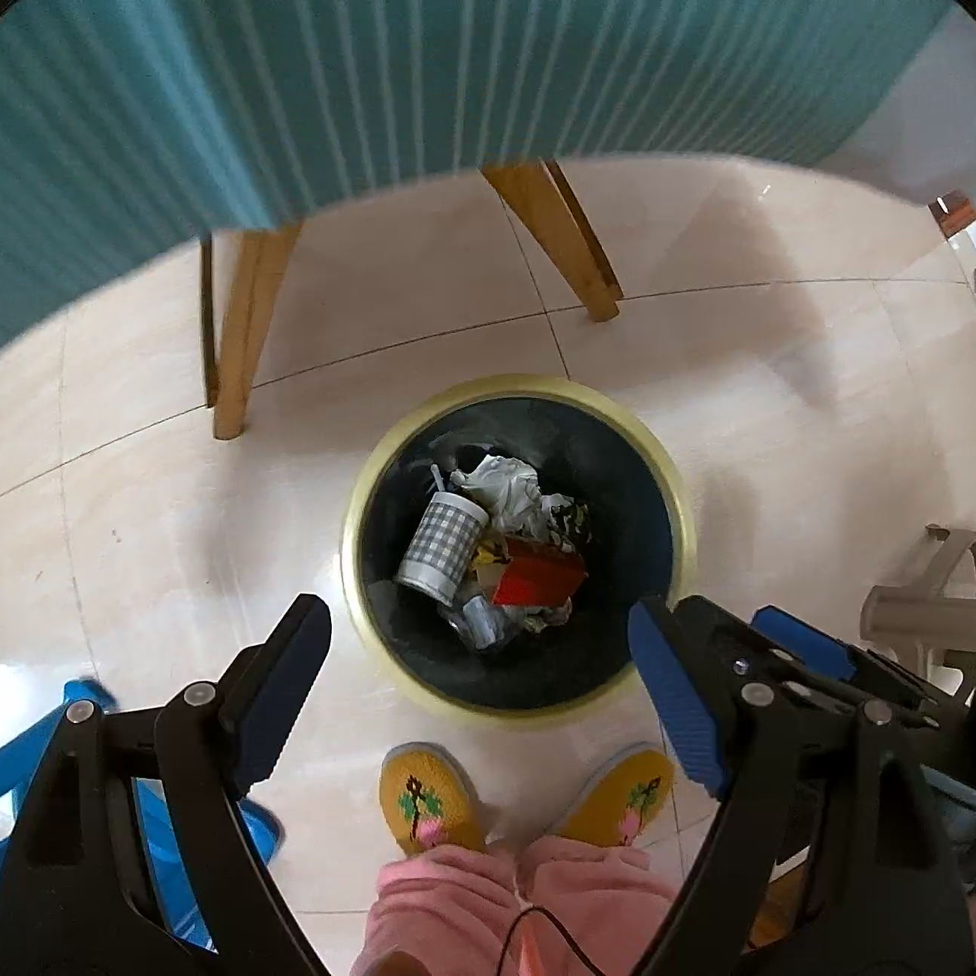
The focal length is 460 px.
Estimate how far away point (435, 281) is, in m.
0.65
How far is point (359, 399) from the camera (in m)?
0.62
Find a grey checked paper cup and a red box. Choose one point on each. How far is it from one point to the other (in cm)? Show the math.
Grey checked paper cup: pixel (442, 545), depth ≈ 44.1 cm
Red box: pixel (540, 579), depth ≈ 44.0 cm
Offset in the image plane ≈ 10.0 cm
Depth offset = 44.1 - 44.0 = 0.1 cm
Distance = sqrt(offset in the image plane^2 + depth offset^2) = sqrt(10.0^2 + 0.1^2) = 10.0 cm
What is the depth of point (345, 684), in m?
0.56
